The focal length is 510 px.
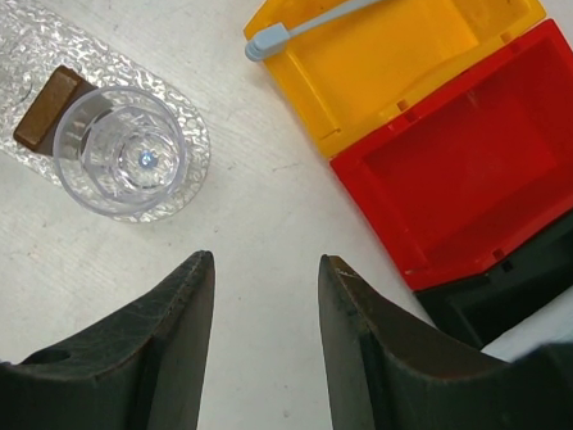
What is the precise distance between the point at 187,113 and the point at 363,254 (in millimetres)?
186

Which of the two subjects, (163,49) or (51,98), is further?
(163,49)

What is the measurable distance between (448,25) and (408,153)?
0.114 metres

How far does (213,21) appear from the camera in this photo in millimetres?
411

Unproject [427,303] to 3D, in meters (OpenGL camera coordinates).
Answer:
(0.108, -0.068, -0.391)

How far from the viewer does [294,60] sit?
0.369 m

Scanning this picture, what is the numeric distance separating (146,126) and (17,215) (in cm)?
14.4

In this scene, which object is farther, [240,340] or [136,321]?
[240,340]

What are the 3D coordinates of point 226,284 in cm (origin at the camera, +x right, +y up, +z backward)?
(-5.0, -5.7, -41.7)

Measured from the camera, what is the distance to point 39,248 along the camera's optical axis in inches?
15.96

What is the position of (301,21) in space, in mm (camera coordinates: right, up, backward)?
(12, 148, -381)

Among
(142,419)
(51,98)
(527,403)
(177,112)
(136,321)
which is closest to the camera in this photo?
(527,403)

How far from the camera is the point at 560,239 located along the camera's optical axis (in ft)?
1.417

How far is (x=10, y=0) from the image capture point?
1.303ft

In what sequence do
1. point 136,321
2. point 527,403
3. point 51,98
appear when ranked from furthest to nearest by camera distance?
point 51,98 → point 136,321 → point 527,403

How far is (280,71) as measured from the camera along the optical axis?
38.0 centimetres

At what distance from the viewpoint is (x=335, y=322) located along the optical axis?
11.2 centimetres

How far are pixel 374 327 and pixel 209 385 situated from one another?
35.9 centimetres

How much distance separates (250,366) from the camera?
1.377 ft

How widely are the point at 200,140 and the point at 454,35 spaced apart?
0.756 ft

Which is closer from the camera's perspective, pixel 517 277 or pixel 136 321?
pixel 136 321

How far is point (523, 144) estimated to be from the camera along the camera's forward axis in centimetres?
42.8

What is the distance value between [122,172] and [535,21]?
31.6 centimetres
